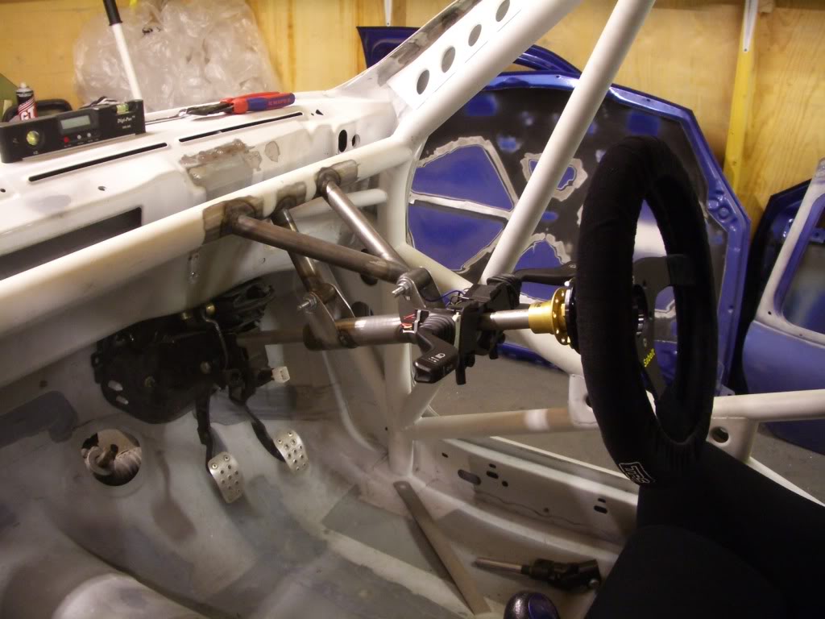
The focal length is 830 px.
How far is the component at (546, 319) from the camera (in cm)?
90.0
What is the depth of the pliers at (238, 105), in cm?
138.0
